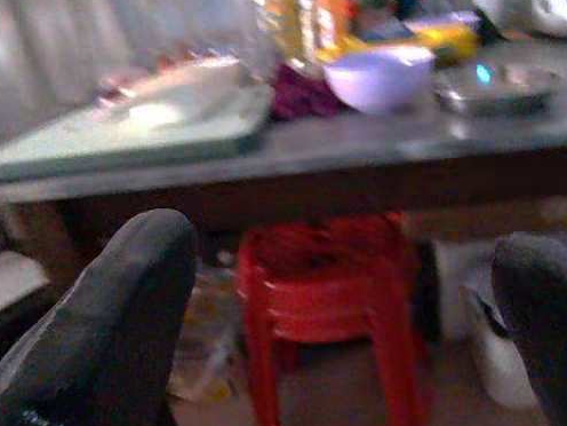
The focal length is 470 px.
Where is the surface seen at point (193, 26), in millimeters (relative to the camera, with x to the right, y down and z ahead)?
(-201, -421, 1060)

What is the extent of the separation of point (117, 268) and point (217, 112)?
57.9 cm

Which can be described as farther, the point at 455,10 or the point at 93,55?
the point at 93,55

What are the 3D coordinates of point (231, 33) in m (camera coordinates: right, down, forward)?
(-0.115, -0.404, 1.051)

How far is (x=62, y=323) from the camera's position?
6.5 centimetres

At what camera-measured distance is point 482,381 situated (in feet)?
3.247

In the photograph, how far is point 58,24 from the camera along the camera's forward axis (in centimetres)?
109.4

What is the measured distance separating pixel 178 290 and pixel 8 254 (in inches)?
45.49

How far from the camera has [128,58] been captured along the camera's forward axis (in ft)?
3.631

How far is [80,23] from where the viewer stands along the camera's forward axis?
3.581 ft

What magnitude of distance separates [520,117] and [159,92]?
42.0 centimetres

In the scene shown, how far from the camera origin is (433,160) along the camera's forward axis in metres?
0.472

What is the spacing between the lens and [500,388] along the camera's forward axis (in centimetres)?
93.2

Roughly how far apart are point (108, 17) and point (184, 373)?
33.11 inches

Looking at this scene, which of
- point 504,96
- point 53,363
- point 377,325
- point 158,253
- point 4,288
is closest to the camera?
point 53,363

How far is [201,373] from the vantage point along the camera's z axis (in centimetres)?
111.3

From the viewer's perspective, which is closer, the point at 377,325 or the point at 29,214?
the point at 29,214

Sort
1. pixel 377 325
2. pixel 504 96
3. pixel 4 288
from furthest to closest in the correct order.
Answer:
pixel 4 288
pixel 377 325
pixel 504 96

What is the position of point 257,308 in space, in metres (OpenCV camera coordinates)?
(-0.042, 0.160, 0.785)

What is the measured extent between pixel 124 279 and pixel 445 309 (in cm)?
112.0

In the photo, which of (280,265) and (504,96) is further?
(280,265)

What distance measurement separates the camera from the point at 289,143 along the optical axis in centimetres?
53.6

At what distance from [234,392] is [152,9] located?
90.9cm
